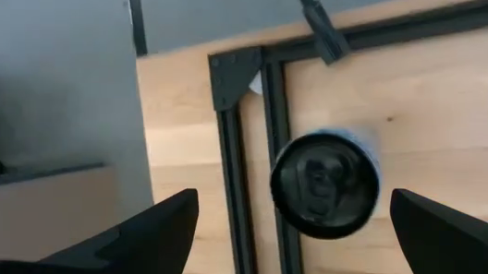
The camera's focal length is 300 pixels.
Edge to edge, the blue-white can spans 5.4 centimetres.
